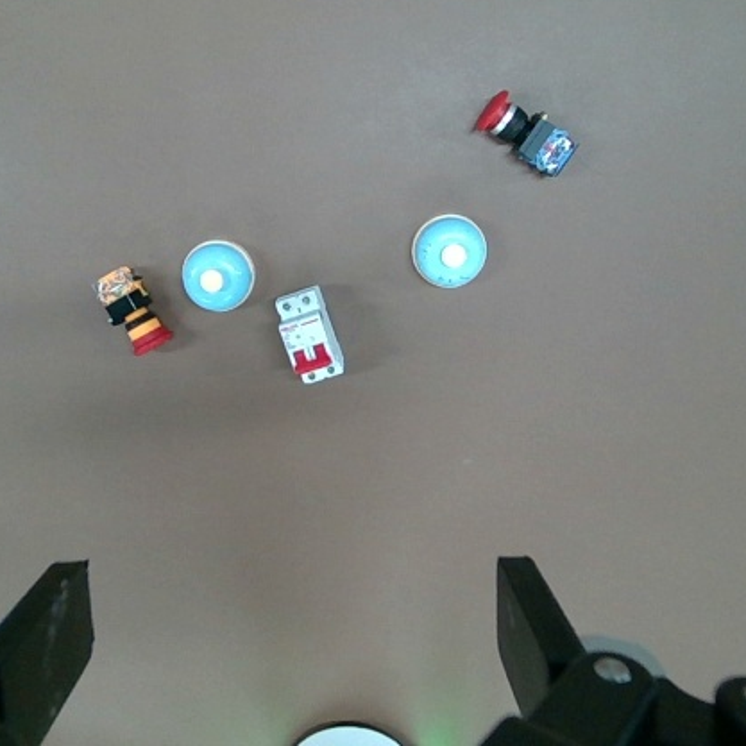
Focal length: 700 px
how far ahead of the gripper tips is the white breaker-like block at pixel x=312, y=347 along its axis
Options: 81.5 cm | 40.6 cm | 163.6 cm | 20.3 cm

40.6 cm

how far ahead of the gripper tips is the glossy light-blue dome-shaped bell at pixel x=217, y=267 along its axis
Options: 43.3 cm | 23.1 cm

43.3 cm

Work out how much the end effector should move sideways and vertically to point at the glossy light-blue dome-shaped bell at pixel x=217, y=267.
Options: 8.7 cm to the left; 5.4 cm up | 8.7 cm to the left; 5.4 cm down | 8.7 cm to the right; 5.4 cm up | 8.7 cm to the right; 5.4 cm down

8.7 cm to the left; 5.4 cm up

